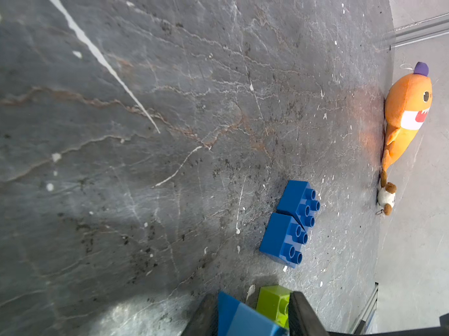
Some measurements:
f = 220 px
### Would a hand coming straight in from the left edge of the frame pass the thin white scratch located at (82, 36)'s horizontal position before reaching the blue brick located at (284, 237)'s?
Yes

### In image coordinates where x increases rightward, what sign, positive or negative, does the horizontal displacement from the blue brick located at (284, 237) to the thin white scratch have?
Negative

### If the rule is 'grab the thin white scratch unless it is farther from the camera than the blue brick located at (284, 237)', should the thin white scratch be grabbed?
Yes

